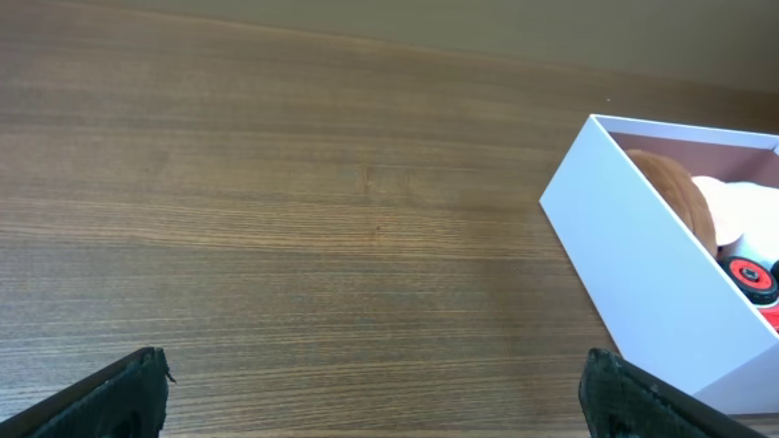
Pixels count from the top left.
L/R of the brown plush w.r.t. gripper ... Right.
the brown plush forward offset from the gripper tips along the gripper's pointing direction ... 0.198 m.
